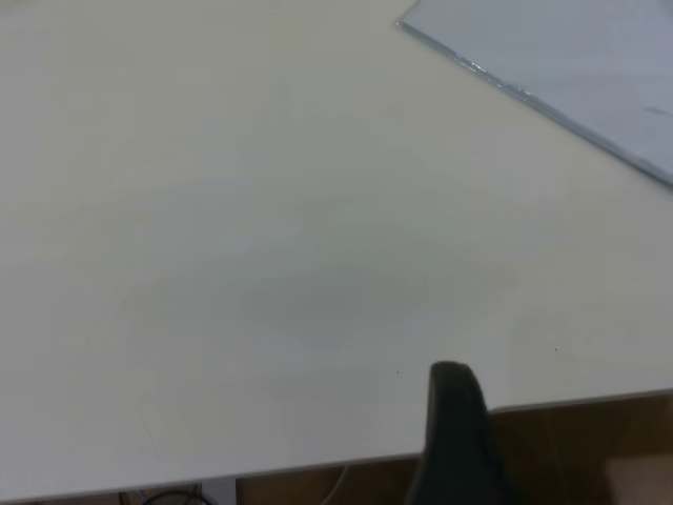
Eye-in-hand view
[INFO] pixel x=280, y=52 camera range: 60.2 cm
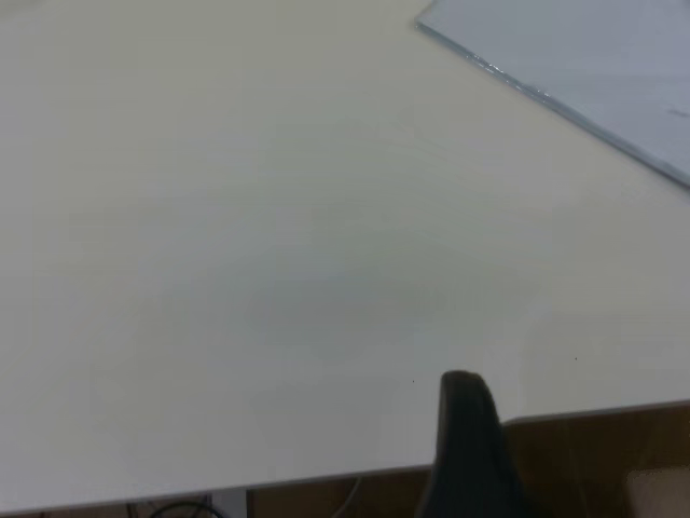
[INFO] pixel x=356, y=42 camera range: 60.7 cm
